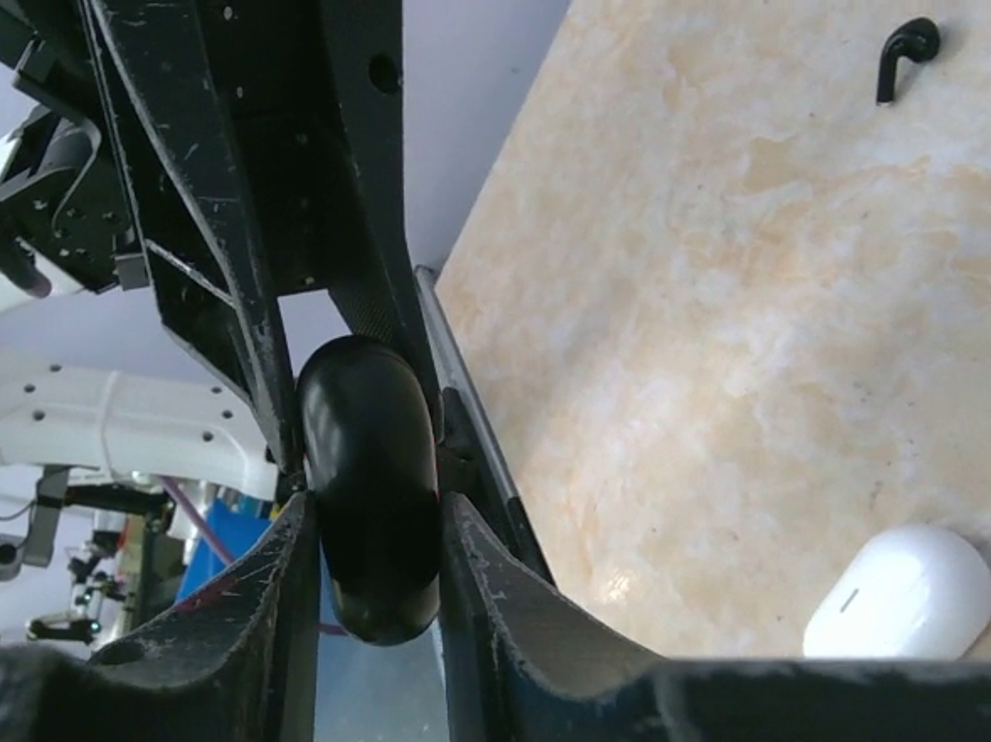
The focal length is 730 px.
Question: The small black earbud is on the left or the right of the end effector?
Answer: Right, no doubt.

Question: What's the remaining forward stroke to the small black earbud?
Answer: Close to 20.6 centimeters.

